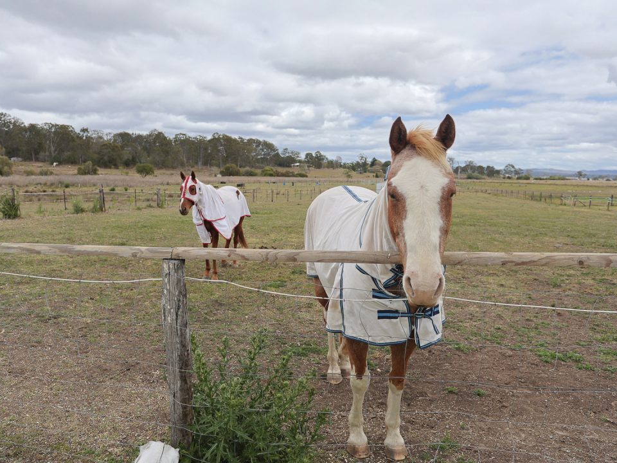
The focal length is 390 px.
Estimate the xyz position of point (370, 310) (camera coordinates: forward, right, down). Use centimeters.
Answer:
(251, 40, 51)

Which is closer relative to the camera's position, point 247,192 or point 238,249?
point 238,249

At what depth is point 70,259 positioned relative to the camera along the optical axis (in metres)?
8.41

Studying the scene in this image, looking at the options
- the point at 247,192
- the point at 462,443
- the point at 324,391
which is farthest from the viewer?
the point at 247,192

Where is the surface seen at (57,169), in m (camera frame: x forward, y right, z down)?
(57.87, -38.09, -9.40)

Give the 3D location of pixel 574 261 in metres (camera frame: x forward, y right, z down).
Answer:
(2.37, 1.60, 0.18)

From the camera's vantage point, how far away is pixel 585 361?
447 cm

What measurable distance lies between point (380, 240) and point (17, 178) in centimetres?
4756

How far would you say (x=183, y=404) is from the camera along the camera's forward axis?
8.40 ft

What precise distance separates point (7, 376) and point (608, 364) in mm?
6416

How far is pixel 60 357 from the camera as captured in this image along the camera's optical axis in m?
4.27

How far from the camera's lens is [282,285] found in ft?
23.6

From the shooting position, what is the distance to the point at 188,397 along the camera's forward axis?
2591mm

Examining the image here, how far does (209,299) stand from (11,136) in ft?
264

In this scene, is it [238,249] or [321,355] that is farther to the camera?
[321,355]

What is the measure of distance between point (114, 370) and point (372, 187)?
139 ft

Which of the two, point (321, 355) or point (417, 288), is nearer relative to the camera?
point (417, 288)

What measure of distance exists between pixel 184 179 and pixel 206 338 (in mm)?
4142

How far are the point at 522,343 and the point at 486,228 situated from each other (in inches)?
416

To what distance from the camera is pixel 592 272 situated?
27.2ft

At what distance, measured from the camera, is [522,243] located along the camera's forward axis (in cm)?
1172

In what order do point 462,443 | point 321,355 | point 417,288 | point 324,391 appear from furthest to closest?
1. point 321,355
2. point 324,391
3. point 462,443
4. point 417,288

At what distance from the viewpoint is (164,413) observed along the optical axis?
3.32 metres
